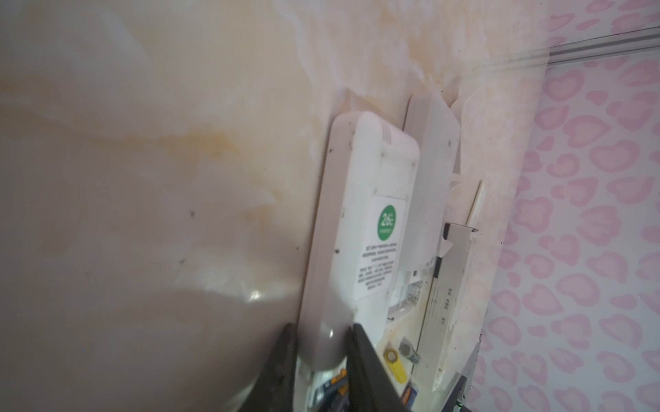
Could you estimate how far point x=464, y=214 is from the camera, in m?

~0.265 m

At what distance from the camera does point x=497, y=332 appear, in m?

~0.656 m

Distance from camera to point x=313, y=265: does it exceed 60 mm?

yes

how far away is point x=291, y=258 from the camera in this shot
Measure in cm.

~9.0 cm

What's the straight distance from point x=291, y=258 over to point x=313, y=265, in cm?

~0.9 cm

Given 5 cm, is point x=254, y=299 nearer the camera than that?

no

